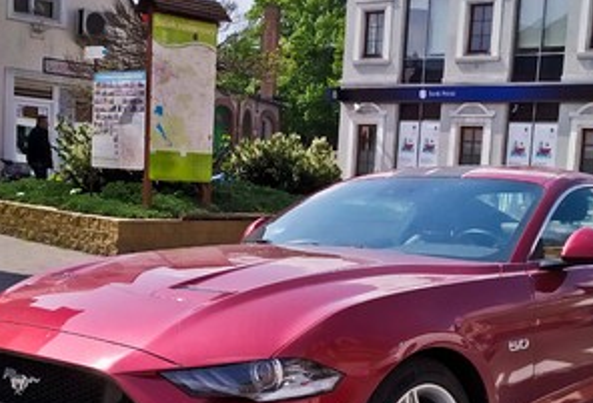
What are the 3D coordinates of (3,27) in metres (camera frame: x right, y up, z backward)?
(-6.86, 4.06, -20.43)

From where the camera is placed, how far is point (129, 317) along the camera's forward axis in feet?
9.73

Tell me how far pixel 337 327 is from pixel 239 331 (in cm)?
33

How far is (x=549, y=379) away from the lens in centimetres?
360

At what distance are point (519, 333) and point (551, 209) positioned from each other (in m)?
0.83

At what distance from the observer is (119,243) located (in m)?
11.0

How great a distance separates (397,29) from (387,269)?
30101mm

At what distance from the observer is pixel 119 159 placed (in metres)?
12.5

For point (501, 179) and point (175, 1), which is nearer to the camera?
point (501, 179)

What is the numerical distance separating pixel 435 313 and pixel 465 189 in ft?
4.22

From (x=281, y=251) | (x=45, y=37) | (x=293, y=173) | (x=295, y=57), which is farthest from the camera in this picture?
(x=295, y=57)

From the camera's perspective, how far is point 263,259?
369cm

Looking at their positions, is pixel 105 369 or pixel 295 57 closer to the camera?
pixel 105 369

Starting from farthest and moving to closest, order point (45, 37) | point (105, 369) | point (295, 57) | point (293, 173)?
point (295, 57), point (45, 37), point (293, 173), point (105, 369)

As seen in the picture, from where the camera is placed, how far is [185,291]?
3.16 metres

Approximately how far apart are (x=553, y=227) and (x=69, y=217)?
8.90 meters

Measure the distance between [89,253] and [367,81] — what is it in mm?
23141

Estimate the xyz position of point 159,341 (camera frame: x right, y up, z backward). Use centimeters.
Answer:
(-45, -46, -277)

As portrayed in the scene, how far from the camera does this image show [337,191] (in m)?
4.79

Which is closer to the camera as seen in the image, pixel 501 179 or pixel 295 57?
pixel 501 179

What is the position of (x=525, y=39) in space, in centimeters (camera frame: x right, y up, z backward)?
(806, 568, -2984)

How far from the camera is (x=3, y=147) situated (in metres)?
20.4

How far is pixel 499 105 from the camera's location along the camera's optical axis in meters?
30.2
